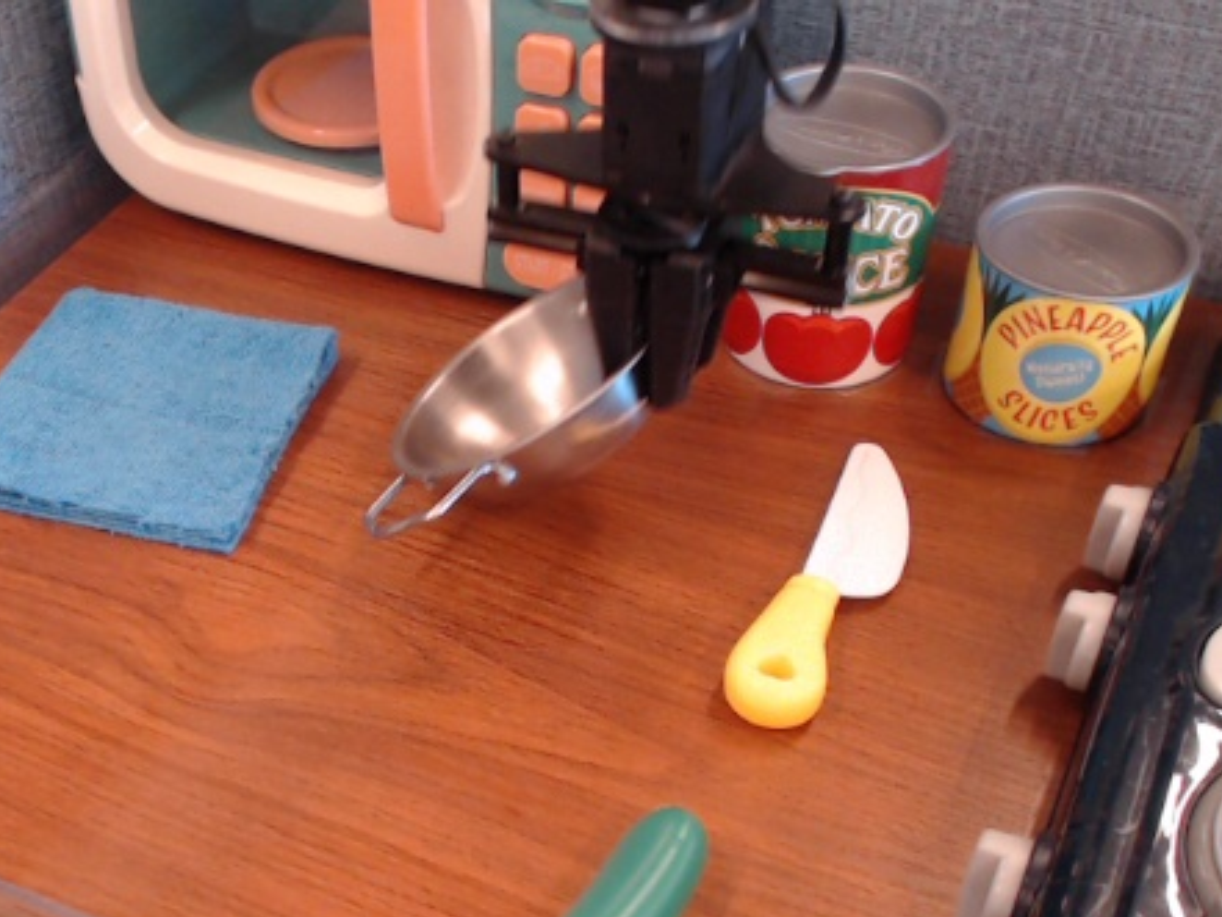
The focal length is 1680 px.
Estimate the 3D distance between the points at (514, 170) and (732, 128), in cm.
6.1
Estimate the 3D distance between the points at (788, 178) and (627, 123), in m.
0.04
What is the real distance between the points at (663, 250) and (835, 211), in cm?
5.0
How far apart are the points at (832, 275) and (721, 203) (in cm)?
3.4
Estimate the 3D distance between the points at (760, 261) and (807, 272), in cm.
1.3
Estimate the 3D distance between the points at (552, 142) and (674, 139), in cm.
4.5
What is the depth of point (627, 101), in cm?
41.8
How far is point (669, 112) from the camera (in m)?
0.41
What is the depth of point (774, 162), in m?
0.44
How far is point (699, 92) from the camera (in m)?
0.41
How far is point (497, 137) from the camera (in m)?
0.46
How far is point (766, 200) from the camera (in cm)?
42.5
